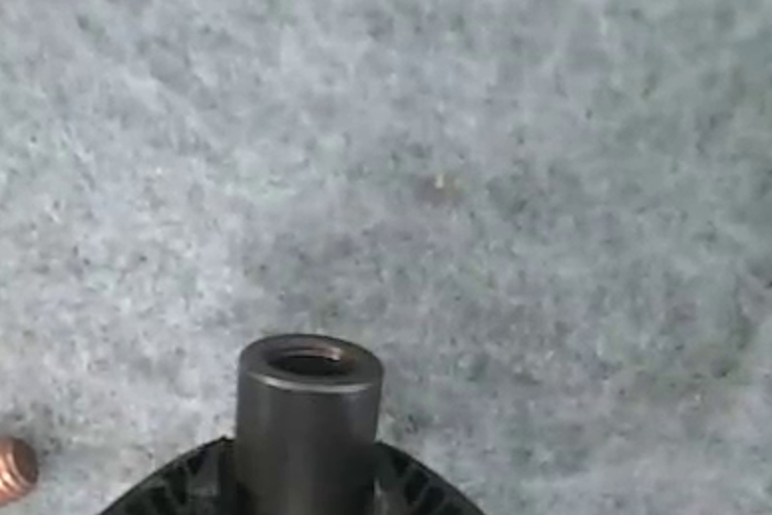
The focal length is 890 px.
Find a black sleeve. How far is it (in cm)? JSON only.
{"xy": [309, 414], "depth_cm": 10.5}
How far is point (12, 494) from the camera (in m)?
0.13
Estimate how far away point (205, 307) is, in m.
0.13
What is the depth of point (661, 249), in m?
0.13
